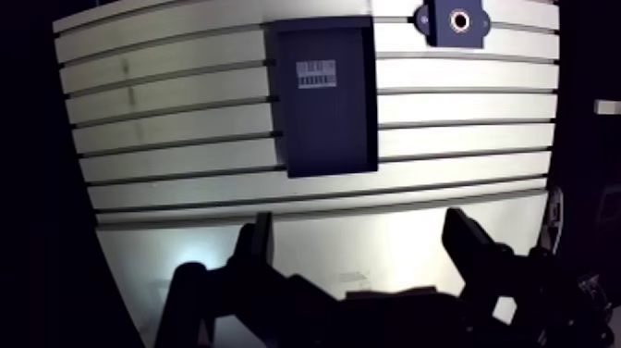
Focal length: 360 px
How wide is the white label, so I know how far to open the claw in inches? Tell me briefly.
Something like 2.0 inches.
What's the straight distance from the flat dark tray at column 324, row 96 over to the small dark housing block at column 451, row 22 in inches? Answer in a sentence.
That's roughly 8.0 inches.
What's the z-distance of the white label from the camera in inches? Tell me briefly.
Roughly 17.8 inches from the viewpoint.
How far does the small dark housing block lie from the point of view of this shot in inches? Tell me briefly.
Somewhere near 16.0 inches.
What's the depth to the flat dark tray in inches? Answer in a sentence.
It's about 18.3 inches away.
